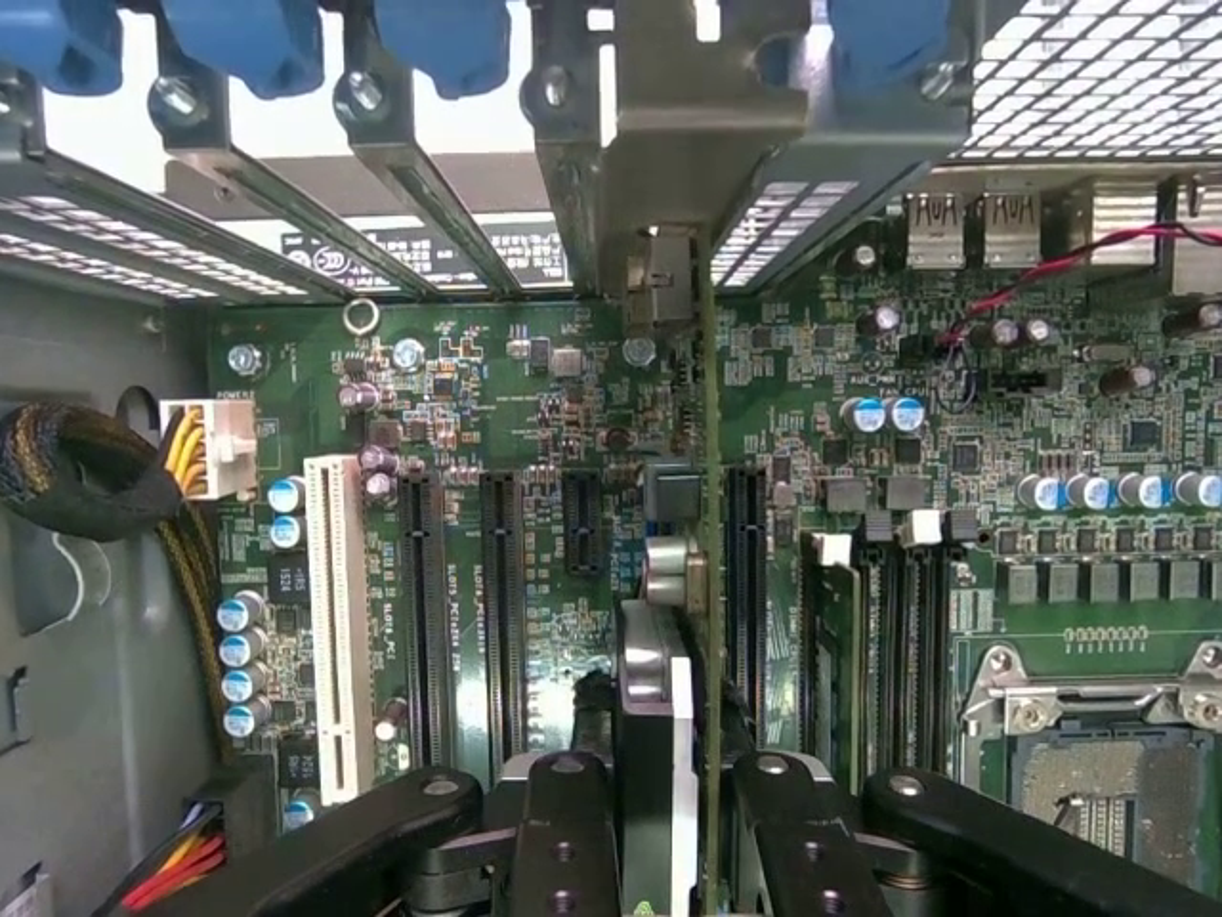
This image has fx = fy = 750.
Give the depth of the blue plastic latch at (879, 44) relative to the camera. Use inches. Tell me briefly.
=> 2.8 in.
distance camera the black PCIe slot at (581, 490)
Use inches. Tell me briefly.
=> Approximately 7.5 in.
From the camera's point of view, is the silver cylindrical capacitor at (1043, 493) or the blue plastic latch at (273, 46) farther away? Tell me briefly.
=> Looks like the silver cylindrical capacitor.
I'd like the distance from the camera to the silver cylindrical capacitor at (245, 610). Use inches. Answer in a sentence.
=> The depth is 7.4 in.
